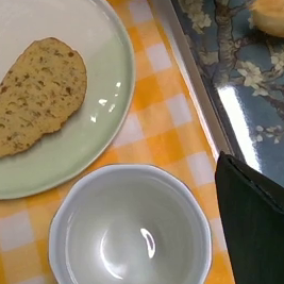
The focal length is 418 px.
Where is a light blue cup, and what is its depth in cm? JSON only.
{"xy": [130, 246], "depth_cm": 25.2}
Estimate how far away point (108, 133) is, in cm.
33.1
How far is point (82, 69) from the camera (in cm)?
32.3
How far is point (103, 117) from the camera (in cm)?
33.7
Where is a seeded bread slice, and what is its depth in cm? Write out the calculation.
Location: (36, 97)
Edges: (3, 79), (63, 126)
Apparent span = √((63 − 3)² + (126 − 79)²) = 76 px
Physical span ≈ 5.9 cm
Distance from the camera = focal length × physical span / apparent span = 418 × 5.9 / 76 = 32.5 cm
